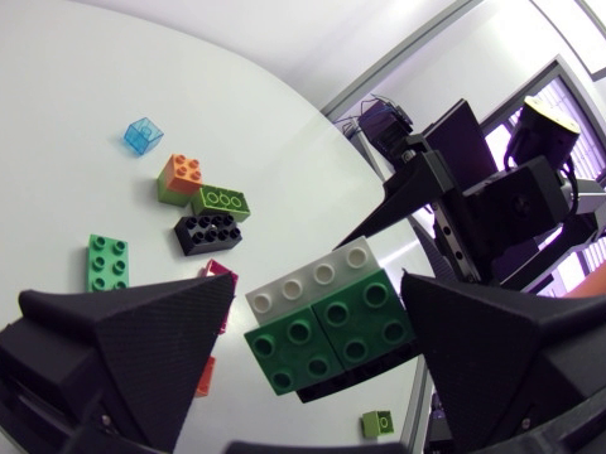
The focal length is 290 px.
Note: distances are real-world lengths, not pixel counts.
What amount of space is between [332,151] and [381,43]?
0.81m

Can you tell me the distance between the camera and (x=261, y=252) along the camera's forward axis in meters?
0.33

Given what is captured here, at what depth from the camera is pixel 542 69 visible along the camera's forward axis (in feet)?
4.80

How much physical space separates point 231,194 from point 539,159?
0.29 m

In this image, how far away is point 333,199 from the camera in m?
0.59

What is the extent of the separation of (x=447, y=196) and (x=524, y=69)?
97.85 inches

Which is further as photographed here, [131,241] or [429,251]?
[429,251]

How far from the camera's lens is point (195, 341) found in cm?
8.2

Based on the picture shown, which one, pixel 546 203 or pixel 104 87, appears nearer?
pixel 546 203

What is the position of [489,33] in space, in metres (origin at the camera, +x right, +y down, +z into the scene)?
(1.491, -1.527, 1.539)

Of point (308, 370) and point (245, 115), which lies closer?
point (308, 370)

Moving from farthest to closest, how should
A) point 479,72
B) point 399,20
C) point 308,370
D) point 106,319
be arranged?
point 479,72, point 399,20, point 308,370, point 106,319

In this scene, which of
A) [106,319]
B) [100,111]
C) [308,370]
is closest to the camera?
[106,319]

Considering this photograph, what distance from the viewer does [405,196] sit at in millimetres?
161

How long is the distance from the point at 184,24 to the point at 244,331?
70.5 centimetres

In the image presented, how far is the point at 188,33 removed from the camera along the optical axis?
57.3 cm

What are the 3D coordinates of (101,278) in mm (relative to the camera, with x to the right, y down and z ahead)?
(-132, 36, 153)

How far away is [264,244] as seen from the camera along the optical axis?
1.125 ft

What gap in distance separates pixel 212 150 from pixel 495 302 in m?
0.38

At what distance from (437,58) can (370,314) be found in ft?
7.84

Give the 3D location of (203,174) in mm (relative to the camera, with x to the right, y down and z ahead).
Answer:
(-121, -62, 330)

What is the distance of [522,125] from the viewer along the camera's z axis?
0.16 m

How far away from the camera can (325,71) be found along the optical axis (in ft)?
3.73
